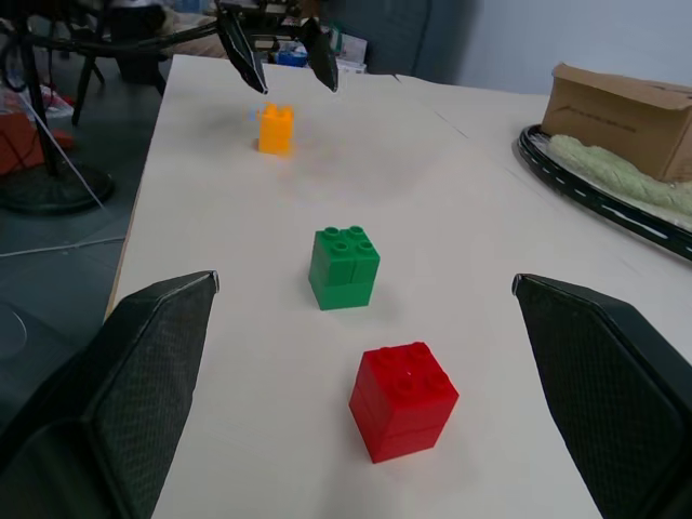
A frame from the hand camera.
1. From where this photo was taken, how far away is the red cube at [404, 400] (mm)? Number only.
156
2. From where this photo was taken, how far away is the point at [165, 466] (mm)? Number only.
72
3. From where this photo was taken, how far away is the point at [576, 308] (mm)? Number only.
76
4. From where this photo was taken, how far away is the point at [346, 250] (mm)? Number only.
230
